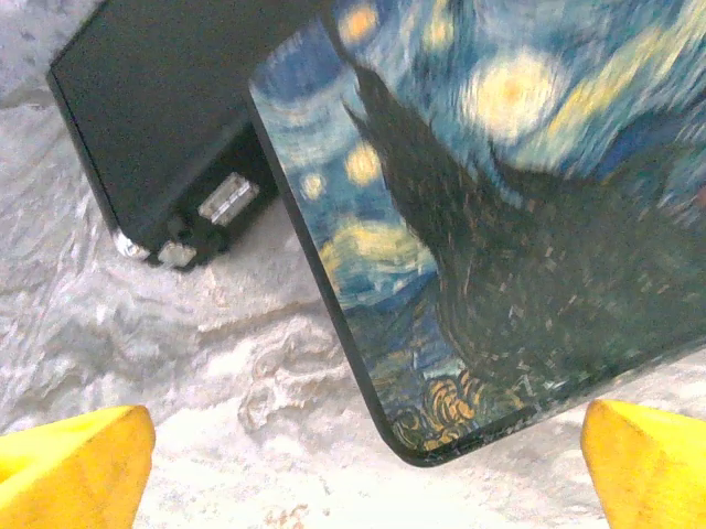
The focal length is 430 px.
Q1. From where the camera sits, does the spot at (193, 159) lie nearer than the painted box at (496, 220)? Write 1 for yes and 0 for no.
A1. 0

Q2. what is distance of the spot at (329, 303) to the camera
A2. 15.2 centimetres

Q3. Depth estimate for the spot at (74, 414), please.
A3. 30.7 centimetres

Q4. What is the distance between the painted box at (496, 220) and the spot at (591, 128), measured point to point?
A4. 3.8 centimetres

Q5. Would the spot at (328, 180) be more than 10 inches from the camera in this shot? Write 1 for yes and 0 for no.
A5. 0

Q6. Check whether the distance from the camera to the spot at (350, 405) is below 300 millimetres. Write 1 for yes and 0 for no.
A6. 1

